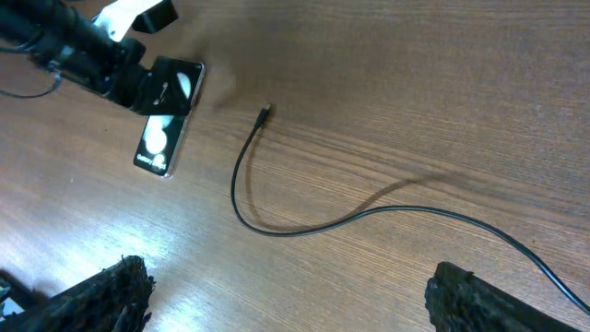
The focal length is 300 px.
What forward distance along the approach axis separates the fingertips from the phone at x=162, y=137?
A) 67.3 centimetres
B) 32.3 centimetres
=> B) 32.3 centimetres
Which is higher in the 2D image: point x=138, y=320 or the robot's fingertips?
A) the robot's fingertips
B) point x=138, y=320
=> A) the robot's fingertips
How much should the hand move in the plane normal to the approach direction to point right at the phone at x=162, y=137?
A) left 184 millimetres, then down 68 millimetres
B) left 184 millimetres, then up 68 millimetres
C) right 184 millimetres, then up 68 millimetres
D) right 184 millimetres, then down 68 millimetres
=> A) left 184 millimetres, then down 68 millimetres
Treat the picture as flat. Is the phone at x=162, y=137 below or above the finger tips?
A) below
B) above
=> B) above
